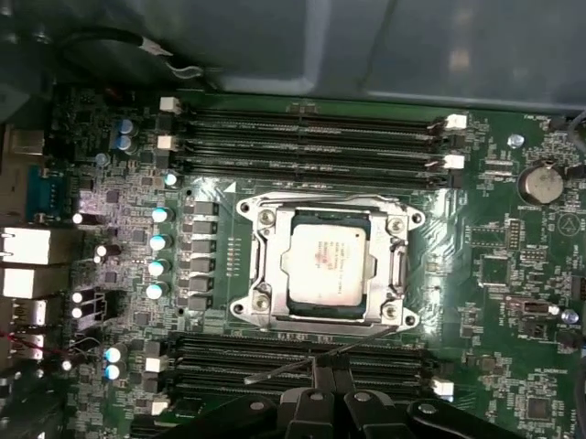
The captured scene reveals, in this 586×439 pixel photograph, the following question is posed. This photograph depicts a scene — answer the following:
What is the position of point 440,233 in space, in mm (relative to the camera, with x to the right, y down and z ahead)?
(82, 4, 198)

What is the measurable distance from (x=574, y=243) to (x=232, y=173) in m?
0.19

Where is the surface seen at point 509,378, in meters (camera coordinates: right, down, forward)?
(0.120, 0.083, 0.197)

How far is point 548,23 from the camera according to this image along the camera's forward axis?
0.12 metres

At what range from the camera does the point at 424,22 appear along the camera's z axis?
0.13 metres

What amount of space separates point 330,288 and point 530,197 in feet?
0.39

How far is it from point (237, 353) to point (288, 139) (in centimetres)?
12.0

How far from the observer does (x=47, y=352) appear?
0.19 m

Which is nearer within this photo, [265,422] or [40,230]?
[265,422]

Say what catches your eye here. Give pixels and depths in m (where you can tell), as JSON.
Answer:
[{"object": "cpu cover", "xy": [399, 260], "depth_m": 0.193}, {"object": "thin locking lever", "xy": [316, 359]}]

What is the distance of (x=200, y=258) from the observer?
19.4 cm

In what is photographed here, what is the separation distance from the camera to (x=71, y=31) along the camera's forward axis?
142 mm

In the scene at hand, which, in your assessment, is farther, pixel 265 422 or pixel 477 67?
pixel 477 67

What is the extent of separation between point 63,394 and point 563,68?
0.30 metres

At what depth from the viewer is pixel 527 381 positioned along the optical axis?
19.7cm

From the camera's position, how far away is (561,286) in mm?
197

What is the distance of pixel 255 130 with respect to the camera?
0.650 feet

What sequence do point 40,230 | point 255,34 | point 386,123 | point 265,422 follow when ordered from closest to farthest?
1. point 265,422
2. point 255,34
3. point 40,230
4. point 386,123
